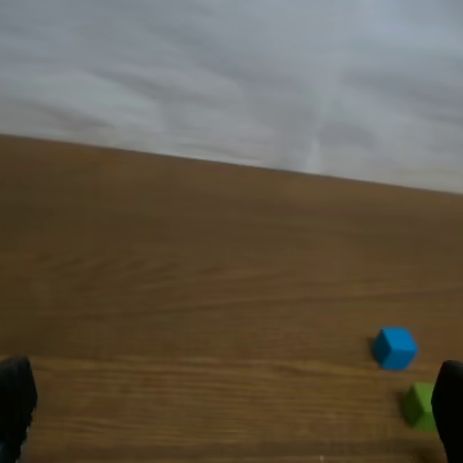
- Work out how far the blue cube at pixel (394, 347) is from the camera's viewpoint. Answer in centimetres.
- ~36.9 cm
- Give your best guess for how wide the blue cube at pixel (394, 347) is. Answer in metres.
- ~0.037 m
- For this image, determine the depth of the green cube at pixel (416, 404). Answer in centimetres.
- ~33.3 cm
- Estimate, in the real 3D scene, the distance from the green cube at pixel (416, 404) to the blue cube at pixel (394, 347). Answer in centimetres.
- ~5.1 cm
